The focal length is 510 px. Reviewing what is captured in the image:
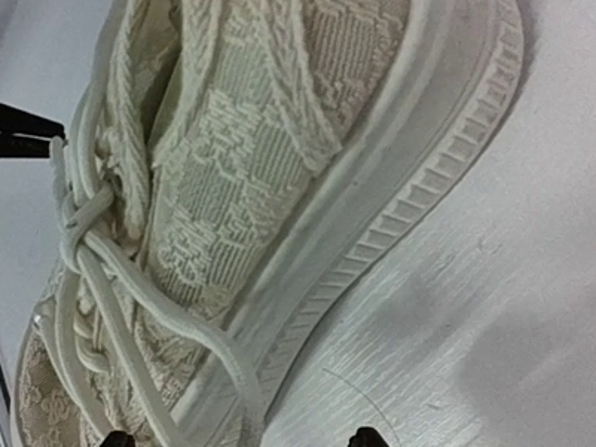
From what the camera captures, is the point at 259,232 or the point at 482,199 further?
the point at 482,199

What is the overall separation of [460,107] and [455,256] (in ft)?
0.129

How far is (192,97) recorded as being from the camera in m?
0.093

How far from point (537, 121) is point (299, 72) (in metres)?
0.067

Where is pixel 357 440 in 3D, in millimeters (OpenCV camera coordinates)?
(12, 41, 91)

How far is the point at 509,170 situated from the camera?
12.1 centimetres

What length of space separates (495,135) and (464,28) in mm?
36

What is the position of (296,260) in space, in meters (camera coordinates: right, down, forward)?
(0.000, 0.008, 0.112)

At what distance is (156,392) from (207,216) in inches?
1.90

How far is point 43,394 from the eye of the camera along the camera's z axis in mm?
174

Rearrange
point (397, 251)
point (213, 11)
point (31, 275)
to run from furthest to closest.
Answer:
1. point (31, 275)
2. point (397, 251)
3. point (213, 11)

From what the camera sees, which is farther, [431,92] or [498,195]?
[498,195]

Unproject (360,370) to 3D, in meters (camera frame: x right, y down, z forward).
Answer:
(0.018, 0.042, 0.143)

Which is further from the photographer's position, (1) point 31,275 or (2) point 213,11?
(1) point 31,275

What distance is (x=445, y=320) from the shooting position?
0.421 feet

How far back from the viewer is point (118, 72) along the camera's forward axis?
4.41 inches

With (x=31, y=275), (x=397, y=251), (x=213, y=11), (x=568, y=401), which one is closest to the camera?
(x=213, y=11)

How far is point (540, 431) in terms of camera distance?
0.357ft

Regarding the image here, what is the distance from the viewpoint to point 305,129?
89 millimetres

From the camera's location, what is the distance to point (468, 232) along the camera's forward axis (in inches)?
4.98

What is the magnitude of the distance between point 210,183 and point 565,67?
0.090 meters

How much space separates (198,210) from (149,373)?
0.149 feet

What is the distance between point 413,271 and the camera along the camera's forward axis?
13.5 centimetres
